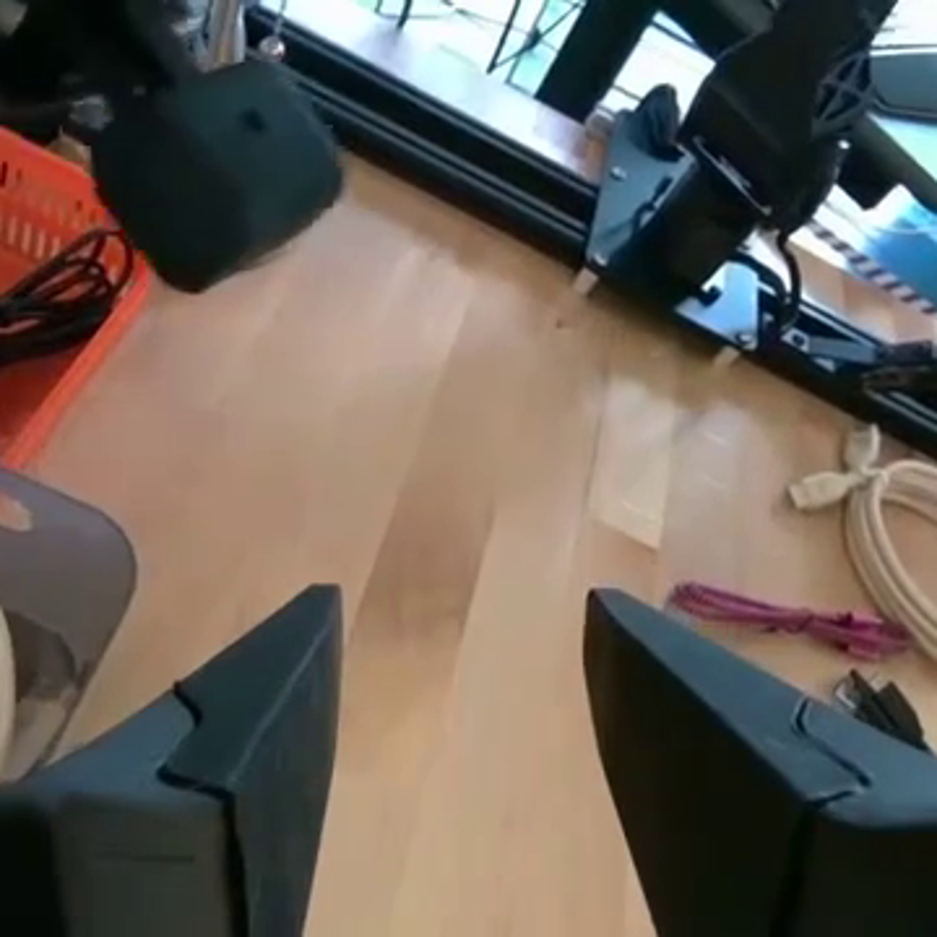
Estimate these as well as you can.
> How far away along the pointing direction is the grey bin located at column 37, row 563 from the gripper fingertips? Tell me briefly.
The grey bin located at column 37, row 563: 12.3 centimetres.
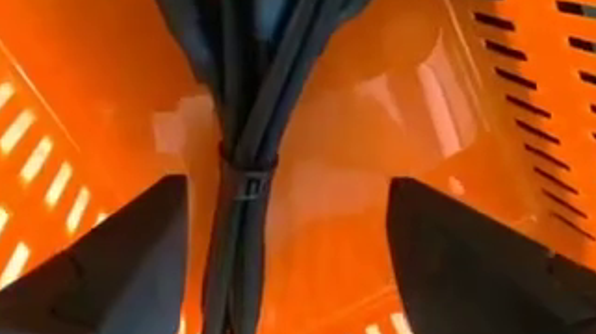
> How far away along the pointing direction is the orange basket located at column 539, row 47 from the gripper fingertips? Tell me briefly.
The orange basket located at column 539, row 47: 1.9 centimetres.
